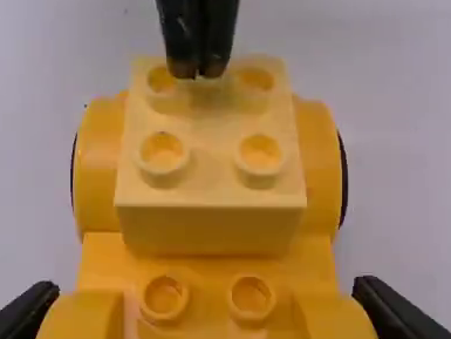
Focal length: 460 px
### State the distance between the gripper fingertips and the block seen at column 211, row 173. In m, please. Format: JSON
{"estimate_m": 0.032}

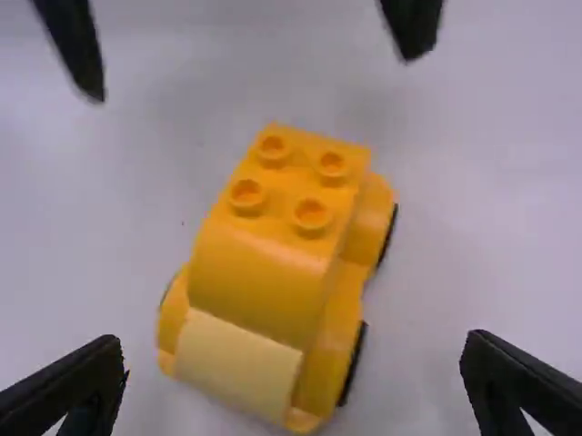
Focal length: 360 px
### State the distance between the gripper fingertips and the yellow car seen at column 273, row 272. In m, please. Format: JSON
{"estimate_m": 0.026}

